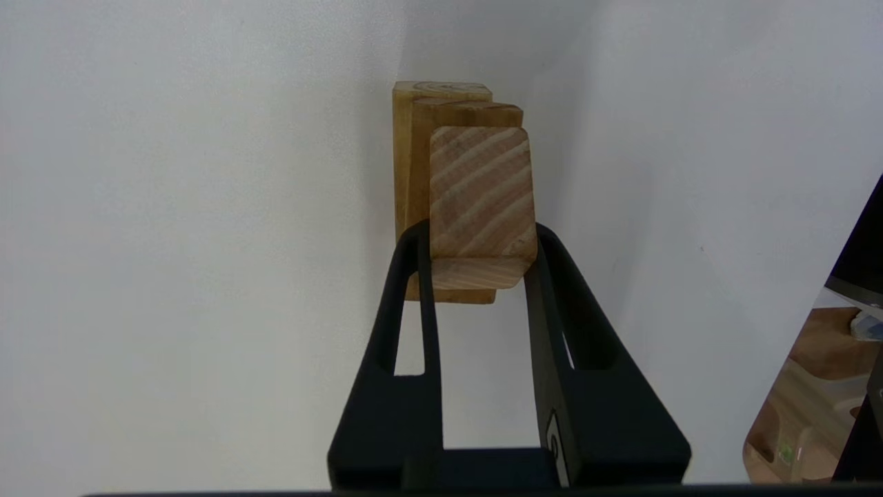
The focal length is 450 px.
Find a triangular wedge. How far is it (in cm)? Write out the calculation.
Location: (481, 200)
Endpoints: (428, 214), (534, 207)
Size in pixels = √((534 - 428)² + (214 - 207)²) = 106 px
Physical size ≈ 2.5 cm
Depth = focal length × physical size / size in pixels = 450 × 2.5 / 106 = 10.6 cm
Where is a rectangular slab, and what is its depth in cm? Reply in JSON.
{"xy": [421, 159], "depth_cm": 11.9}
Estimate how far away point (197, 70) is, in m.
0.14
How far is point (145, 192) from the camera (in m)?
0.16
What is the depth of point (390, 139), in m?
0.16
